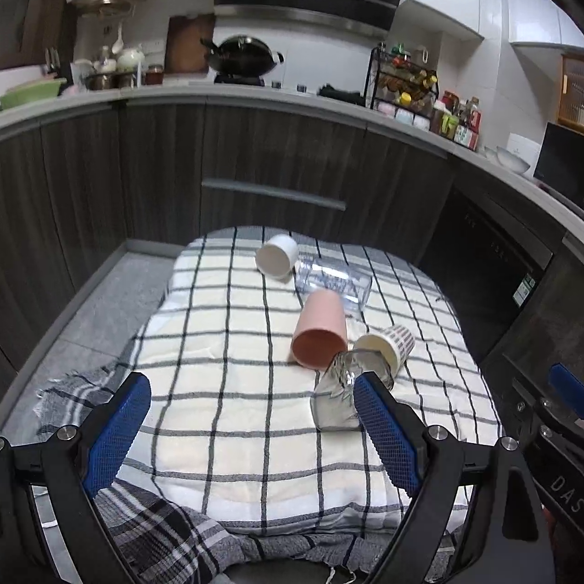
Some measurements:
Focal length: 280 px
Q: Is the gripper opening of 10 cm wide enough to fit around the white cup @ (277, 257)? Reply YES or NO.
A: YES
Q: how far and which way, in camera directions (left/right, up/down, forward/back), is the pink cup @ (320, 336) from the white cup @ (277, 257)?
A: right: 4.2 cm, down: 11.9 cm, back: 14.3 cm
